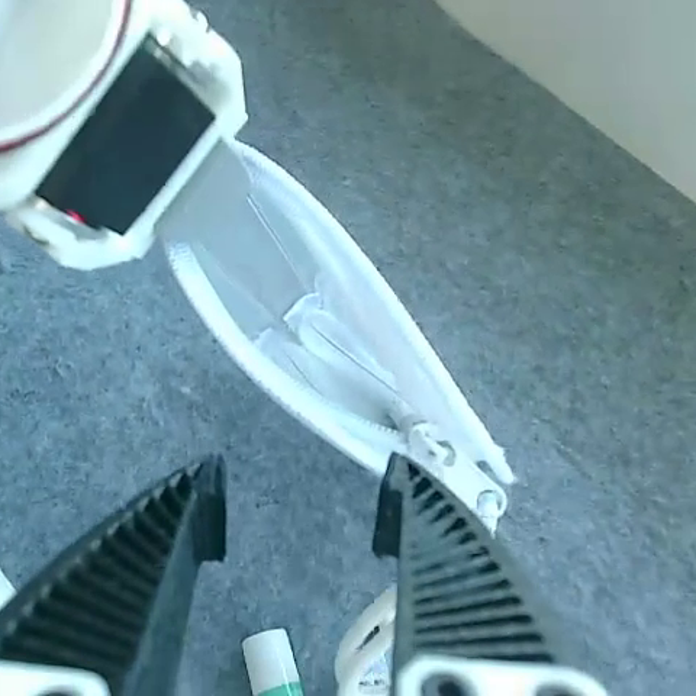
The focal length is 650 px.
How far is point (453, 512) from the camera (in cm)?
10.9
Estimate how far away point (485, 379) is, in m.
0.37
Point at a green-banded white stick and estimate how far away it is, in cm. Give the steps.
Position in the image: (268, 660)
Edge pixels: (246, 671), (295, 660)
Size in pixels = sqrt((295 - 246)^2 + (671 - 660)^2) = 50 px
Physical size ≈ 2.0 cm
Depth = focal length * physical size / size in pixels = 650 * 2.0 / 50 = 26.0 cm
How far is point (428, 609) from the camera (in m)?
0.09
